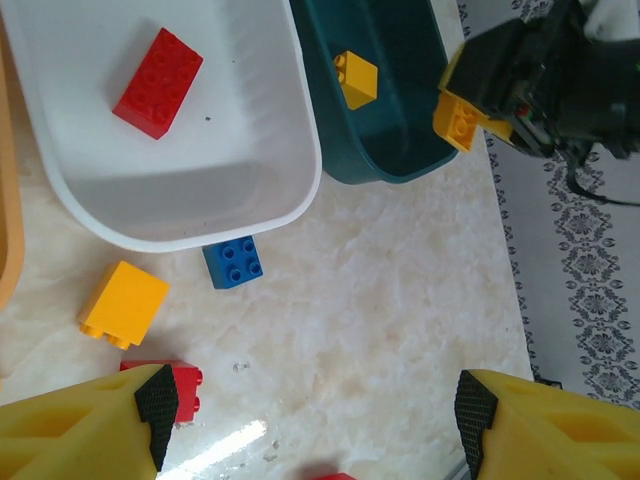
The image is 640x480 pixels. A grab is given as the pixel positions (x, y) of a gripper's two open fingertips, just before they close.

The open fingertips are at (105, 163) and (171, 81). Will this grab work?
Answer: No

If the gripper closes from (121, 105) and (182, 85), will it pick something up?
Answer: No

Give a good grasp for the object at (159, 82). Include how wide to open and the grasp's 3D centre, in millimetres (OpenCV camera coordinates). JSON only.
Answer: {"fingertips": [[118, 61], [192, 112]], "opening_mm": 54, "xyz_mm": [-105, -105, 263]}

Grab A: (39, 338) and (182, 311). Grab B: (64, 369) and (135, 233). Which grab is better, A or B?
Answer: A

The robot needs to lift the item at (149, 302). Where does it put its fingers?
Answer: [[46, 310], [174, 317]]

